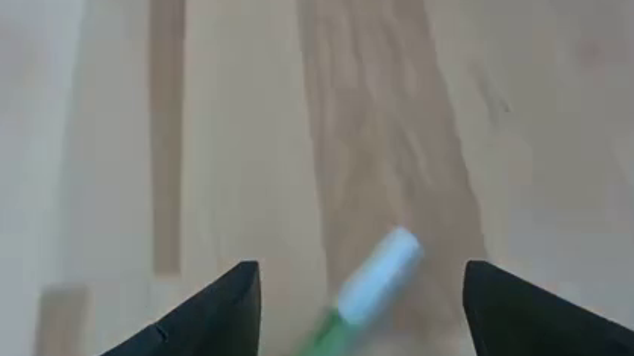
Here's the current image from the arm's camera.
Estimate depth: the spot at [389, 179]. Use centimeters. 15.1 centimeters
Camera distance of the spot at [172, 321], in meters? 0.075 meters
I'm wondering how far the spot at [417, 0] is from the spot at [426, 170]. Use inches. 2.8 inches
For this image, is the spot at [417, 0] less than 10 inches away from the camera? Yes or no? yes
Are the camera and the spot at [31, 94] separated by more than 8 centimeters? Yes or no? yes
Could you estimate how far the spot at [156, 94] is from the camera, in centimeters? 17.7 centimeters
